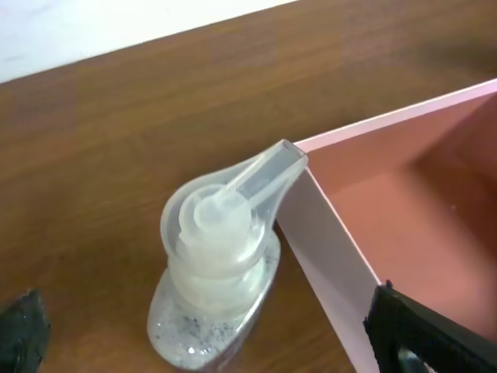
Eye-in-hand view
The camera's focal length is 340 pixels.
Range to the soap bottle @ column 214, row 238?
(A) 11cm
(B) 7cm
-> A
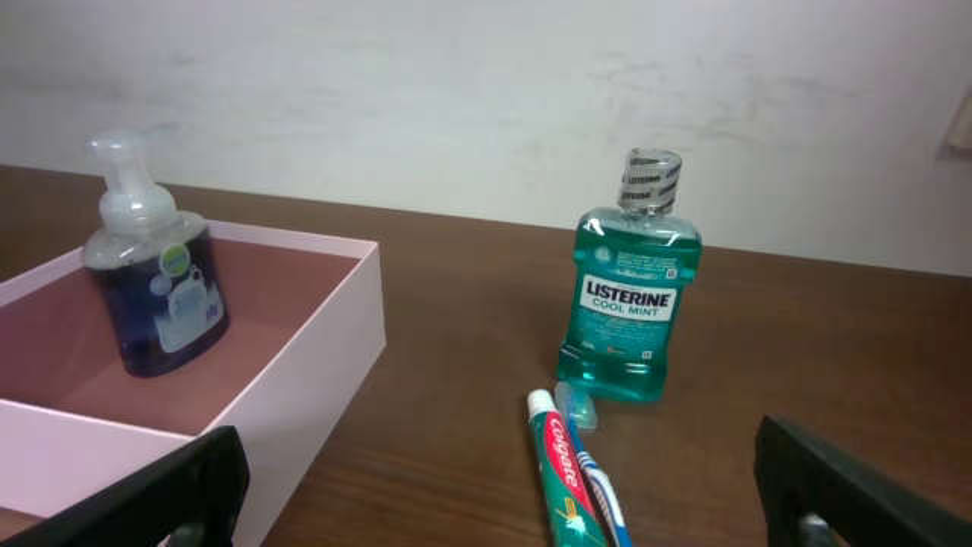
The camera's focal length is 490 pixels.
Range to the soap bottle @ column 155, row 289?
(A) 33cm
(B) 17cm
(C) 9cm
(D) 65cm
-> A
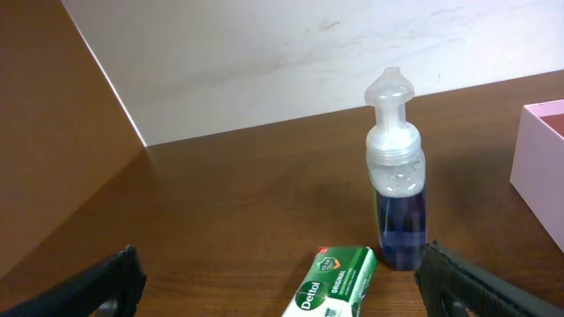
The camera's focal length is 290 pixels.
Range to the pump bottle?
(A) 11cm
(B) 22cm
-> B
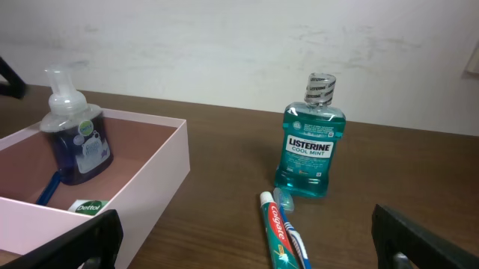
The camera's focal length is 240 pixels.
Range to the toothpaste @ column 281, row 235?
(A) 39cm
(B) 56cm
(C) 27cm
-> C
